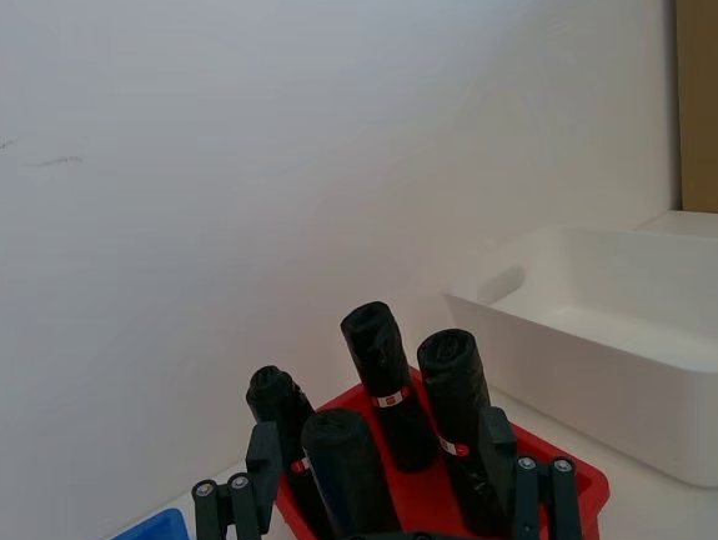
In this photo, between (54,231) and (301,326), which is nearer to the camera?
(54,231)

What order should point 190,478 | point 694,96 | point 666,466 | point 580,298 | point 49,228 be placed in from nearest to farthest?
1. point 666,466
2. point 49,228
3. point 190,478
4. point 580,298
5. point 694,96

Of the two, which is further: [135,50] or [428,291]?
[428,291]

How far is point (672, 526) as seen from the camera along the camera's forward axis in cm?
34.2

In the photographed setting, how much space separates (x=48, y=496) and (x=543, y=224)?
66.8 centimetres

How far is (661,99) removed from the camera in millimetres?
776

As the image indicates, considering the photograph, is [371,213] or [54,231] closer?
[54,231]

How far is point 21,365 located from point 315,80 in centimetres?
38.4

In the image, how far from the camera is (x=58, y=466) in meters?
0.457

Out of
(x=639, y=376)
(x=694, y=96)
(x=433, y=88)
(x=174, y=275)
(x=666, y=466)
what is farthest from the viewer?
(x=694, y=96)

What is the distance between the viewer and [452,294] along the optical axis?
51.2 centimetres

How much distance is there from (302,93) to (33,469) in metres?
0.441

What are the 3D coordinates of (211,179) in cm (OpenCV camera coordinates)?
(-14.3, -8.8, 47.8)

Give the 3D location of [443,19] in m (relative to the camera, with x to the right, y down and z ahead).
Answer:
(0.098, -0.290, 0.567)

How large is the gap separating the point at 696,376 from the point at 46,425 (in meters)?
0.524

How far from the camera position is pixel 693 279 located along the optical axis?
1.591 feet

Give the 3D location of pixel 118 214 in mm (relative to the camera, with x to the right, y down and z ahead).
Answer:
(-219, -50, 445)

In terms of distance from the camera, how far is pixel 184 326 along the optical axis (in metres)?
0.491

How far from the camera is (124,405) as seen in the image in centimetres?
47.7

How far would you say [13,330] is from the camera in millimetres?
421

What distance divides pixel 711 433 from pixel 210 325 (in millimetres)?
429

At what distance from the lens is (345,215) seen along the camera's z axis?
1.813ft

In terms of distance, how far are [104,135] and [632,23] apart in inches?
28.71
